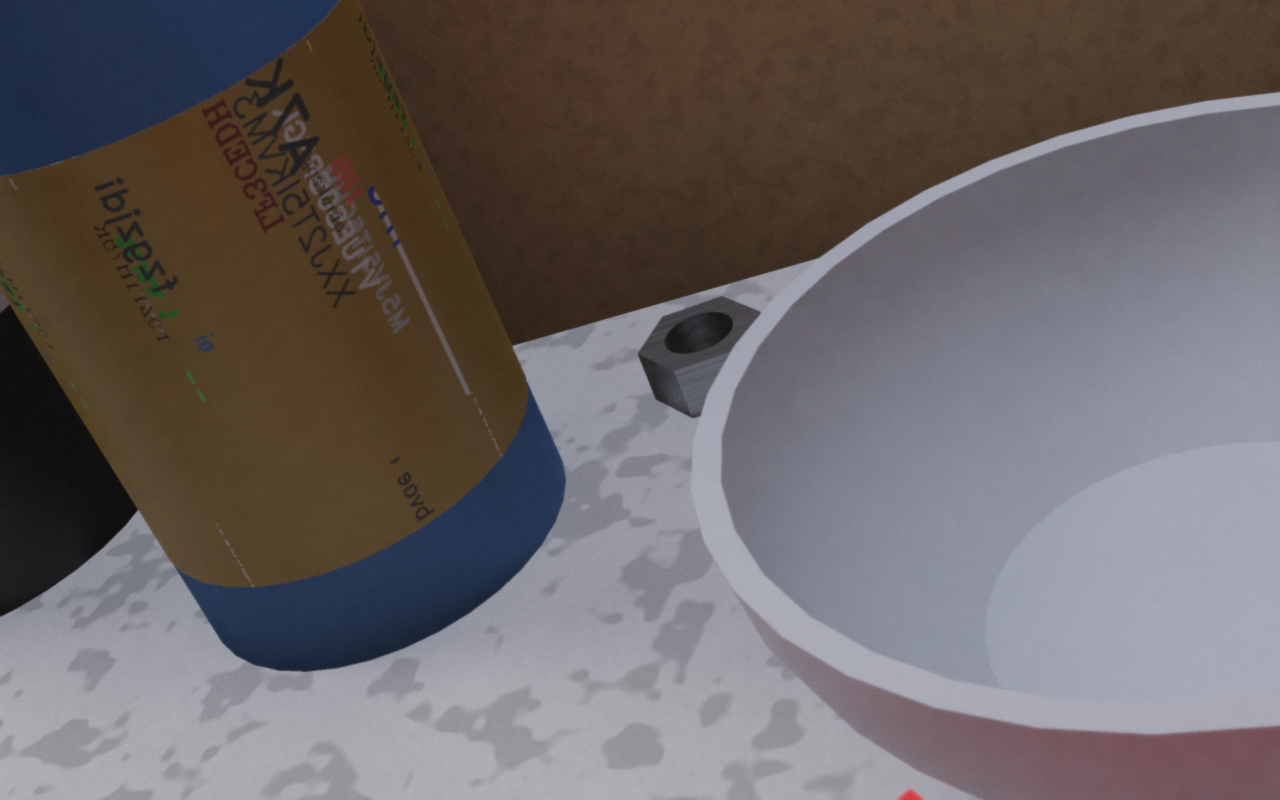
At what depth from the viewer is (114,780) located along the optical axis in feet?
0.701

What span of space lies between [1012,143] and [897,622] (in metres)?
0.103

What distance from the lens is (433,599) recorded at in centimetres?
21.4

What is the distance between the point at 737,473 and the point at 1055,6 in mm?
109

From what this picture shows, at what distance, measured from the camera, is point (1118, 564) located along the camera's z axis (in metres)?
0.180

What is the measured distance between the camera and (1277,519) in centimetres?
17.7

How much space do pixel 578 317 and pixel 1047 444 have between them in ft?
0.317

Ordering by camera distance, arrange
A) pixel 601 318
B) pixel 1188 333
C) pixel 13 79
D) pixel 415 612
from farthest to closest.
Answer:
pixel 601 318, pixel 415 612, pixel 1188 333, pixel 13 79

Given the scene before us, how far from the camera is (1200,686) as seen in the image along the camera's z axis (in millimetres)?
162

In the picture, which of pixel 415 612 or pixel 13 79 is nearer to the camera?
pixel 13 79

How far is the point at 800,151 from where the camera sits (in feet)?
0.831

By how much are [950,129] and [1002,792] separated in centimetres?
13.8

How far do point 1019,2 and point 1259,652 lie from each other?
0.112 m

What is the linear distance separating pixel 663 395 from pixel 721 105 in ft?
0.146

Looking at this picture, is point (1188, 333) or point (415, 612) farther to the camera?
point (415, 612)

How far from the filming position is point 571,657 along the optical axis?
8.01 inches

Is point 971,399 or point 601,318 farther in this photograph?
point 601,318

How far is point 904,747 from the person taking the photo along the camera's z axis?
0.137 meters

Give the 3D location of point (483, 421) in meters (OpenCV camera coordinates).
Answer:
(-0.020, 0.003, 0.214)

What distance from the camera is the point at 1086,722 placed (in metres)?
0.121

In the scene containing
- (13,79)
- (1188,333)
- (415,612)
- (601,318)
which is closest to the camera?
(13,79)

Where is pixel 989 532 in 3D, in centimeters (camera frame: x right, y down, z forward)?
(3.9, 1.5, 18.8)

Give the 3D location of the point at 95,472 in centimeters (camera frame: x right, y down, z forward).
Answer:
(-8.5, 1.1, 26.2)
